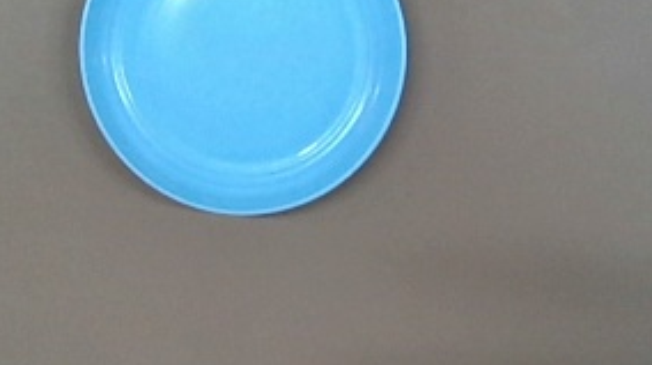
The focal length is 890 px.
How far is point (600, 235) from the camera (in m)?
0.589
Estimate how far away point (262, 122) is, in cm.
56.6
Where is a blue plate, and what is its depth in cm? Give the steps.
Pixel: (239, 30)
Edges: (81, 50), (405, 50)
Span in pixels = 405 − 81 = 324 px
Actual span ≈ 19.9 cm
Depth = focal length × actual span / span in pixels = 890 × 19.9 / 324 = 54.7 cm
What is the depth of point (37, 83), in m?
0.565
